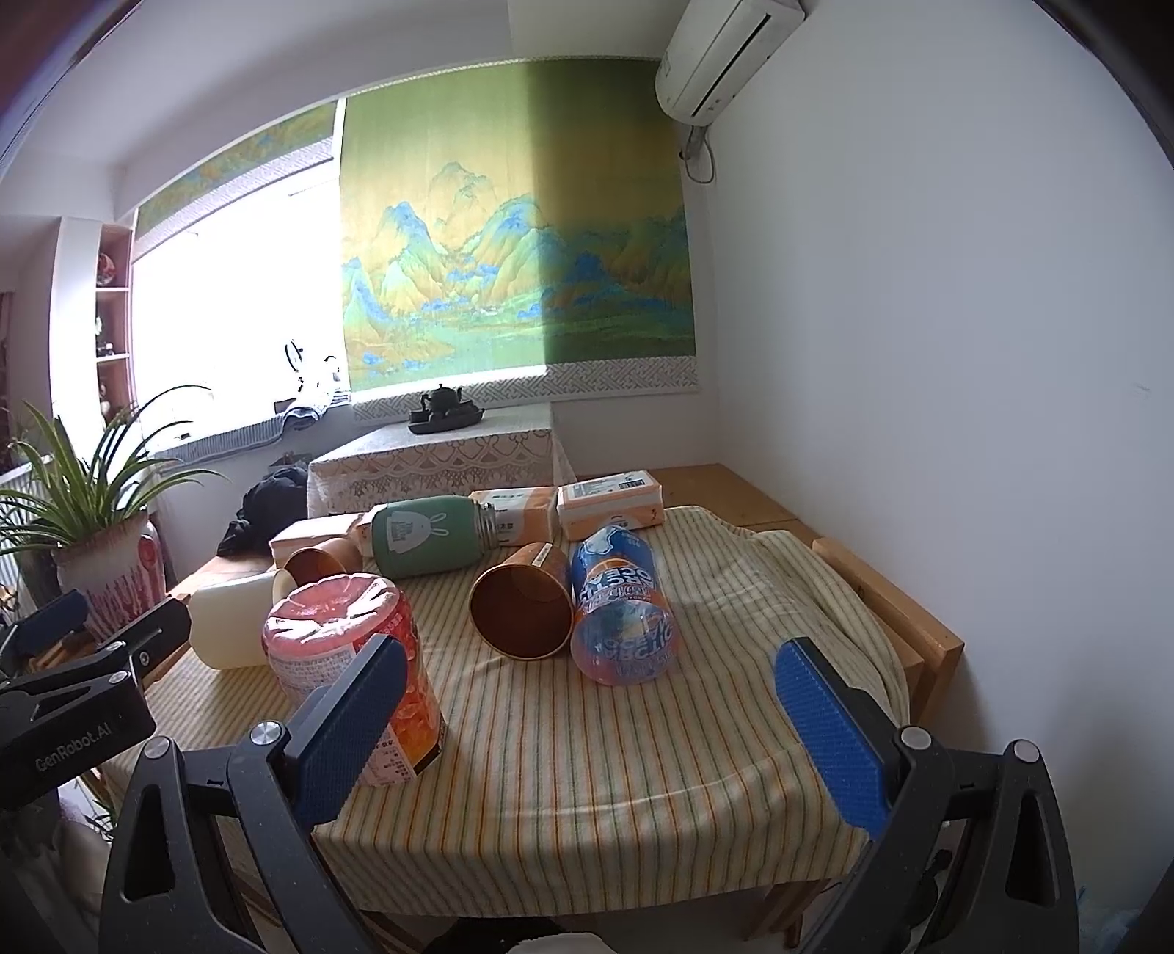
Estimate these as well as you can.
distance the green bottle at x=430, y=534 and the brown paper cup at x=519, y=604 0.141 meters
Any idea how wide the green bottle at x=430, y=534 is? 0.074 meters
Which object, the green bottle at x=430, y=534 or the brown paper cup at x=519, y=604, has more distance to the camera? the green bottle
